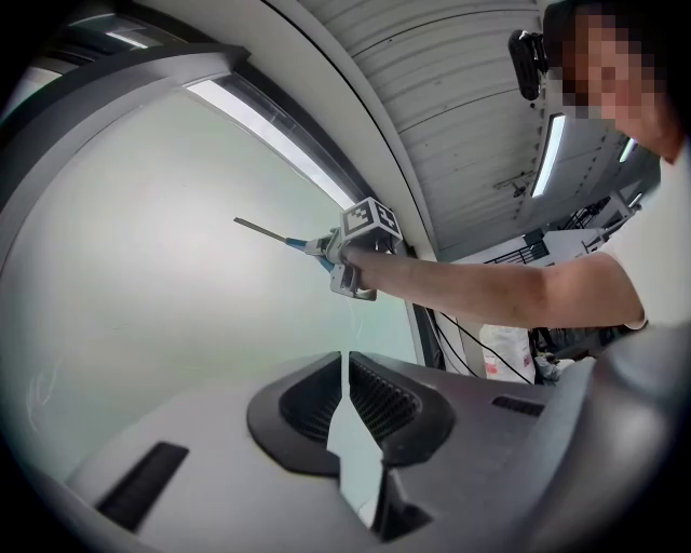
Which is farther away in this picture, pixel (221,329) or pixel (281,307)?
Pixel (281,307) is further.
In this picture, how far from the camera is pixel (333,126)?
Looks like 0.837 meters.
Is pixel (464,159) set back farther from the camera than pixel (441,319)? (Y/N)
N
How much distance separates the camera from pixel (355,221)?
I'd say 0.254 meters.
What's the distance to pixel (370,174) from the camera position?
The camera is 1.205 meters from pixel (370,174).
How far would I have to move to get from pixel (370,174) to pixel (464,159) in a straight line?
Estimated: 1.147 meters.
